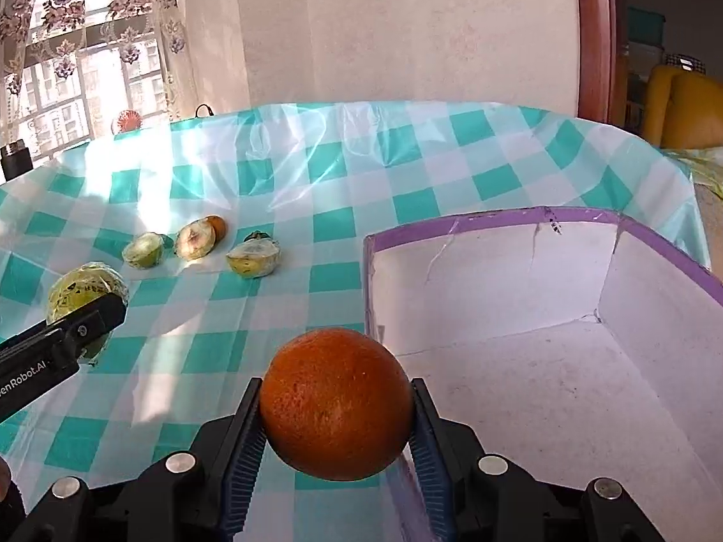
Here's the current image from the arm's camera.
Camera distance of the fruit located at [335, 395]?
~9.5 cm

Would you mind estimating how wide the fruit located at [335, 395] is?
~4.1 cm

